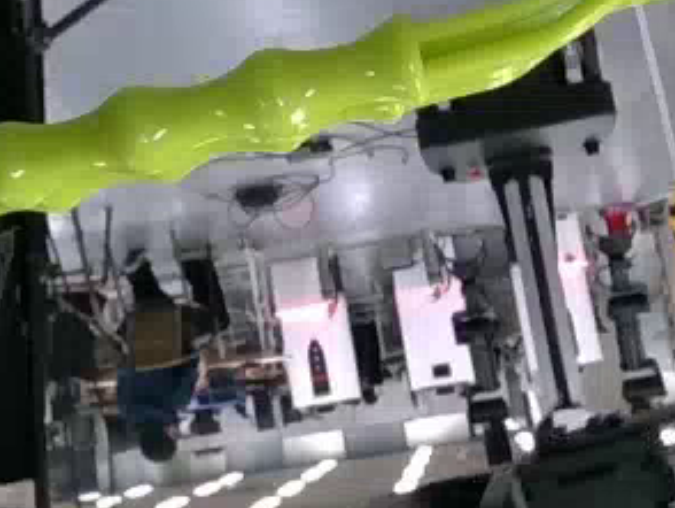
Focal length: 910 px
I want to know how far the basket handle at 207,125 is from the camera. (in cm) No need to be exact. Return JSON. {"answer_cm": 15}
Tell me the distance between the surface at 409,86 and the basket handle at 207,125. (in cm) No need to be exact. Return JSON. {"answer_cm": 3}
Tell me how far it is between the surface at 12,171 and the surface at 235,122. (in cm) No need to be exact. Return JSON. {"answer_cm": 4}
what depth is the surface at 235,122 at
(in cm) No need to be exact. Return JSON. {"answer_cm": 15}
What distance separates the surface at 12,171 from the camera? (in cm) No need to be exact. Return JSON. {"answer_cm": 15}
Is the surface at 164,113 out past 33 centimeters from the camera? Return JSON. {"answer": false}
